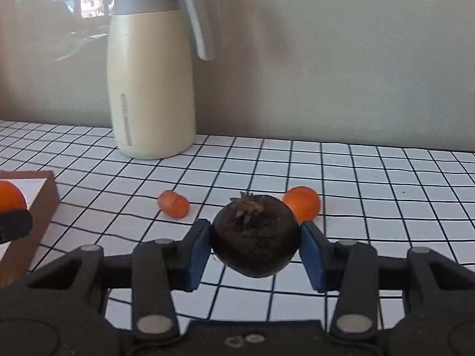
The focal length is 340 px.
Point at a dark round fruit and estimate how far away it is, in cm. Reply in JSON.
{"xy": [254, 233], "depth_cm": 13.1}
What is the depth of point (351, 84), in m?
0.556
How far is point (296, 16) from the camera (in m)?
0.524
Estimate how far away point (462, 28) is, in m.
0.480
